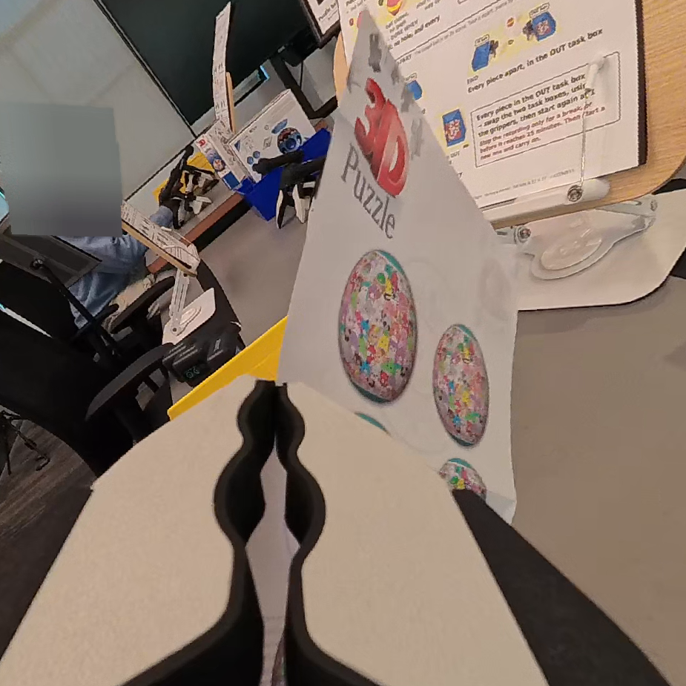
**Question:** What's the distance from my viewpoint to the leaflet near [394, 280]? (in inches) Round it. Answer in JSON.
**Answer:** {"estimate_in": 7}

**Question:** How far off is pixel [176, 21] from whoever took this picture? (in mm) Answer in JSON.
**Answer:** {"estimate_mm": 3612}

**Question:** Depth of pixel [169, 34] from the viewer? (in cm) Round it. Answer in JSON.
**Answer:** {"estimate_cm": 362}

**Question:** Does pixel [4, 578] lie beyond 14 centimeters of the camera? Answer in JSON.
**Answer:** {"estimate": false}

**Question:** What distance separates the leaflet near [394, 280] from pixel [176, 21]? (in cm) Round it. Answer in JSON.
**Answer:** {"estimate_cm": 398}

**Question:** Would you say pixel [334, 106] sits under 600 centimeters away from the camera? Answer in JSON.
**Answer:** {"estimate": true}

